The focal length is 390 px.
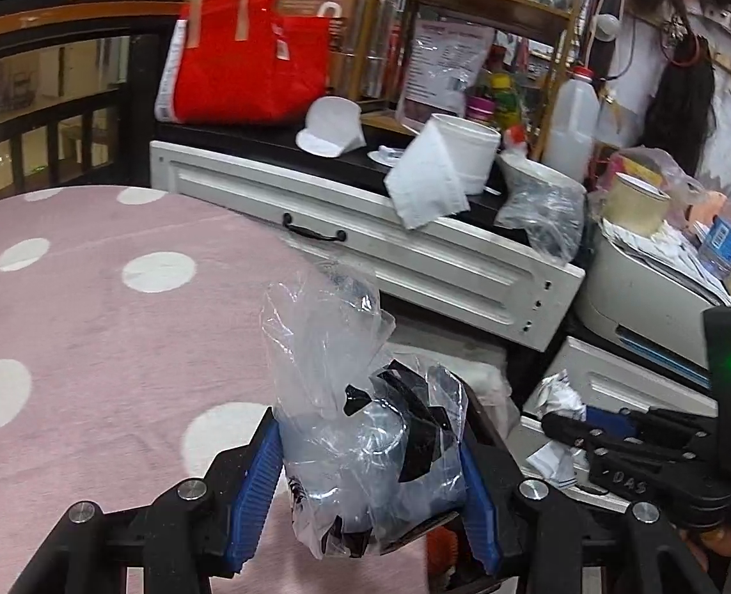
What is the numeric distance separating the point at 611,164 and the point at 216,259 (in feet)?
2.161

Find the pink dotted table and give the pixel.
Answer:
(45, 348)

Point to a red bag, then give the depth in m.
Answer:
[250, 60], 0.539 m

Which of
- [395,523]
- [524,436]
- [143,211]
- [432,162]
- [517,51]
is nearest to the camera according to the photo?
[395,523]

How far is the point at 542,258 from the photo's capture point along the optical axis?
1.608 ft

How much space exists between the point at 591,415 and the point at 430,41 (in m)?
0.673

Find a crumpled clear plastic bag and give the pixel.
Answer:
(359,418)

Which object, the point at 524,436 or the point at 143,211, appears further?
the point at 524,436

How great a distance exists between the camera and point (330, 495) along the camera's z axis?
0.099m

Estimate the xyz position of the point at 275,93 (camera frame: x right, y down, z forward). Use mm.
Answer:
(-144, -331, 564)

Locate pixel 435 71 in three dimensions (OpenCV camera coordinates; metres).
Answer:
(0.124, -0.407, 0.618)

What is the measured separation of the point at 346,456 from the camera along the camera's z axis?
10.1 centimetres

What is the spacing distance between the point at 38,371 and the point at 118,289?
4.21 inches

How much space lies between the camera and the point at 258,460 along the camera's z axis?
8.8 centimetres

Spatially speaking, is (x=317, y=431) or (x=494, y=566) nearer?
(x=494, y=566)

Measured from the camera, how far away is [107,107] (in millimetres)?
987

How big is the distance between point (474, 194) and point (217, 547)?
53.7cm

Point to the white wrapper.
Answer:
(557, 399)

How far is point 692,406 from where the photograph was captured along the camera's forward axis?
48.6 centimetres

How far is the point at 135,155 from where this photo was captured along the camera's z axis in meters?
1.109

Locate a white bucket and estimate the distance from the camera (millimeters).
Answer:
(461, 149), 488 millimeters

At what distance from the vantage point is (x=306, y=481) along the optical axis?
0.103 metres
